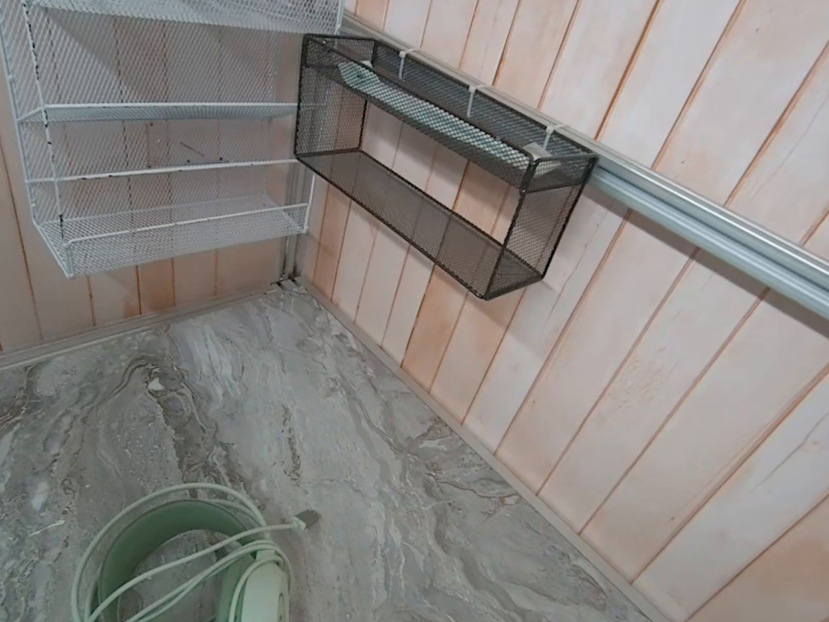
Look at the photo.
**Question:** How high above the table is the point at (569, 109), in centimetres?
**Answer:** 39.6

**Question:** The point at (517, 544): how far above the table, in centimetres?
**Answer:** 0.0

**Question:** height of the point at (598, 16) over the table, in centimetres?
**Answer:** 47.5

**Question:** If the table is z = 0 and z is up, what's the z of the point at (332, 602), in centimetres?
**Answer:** 0.0

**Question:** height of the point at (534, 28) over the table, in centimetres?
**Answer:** 44.8

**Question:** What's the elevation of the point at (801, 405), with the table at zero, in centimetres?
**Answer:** 26.7

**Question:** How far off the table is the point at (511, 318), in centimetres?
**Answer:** 16.2

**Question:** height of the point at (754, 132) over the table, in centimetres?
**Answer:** 43.8

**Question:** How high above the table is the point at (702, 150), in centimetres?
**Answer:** 41.1

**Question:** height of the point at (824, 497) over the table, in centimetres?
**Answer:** 20.9

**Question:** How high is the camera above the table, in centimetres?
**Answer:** 50.7

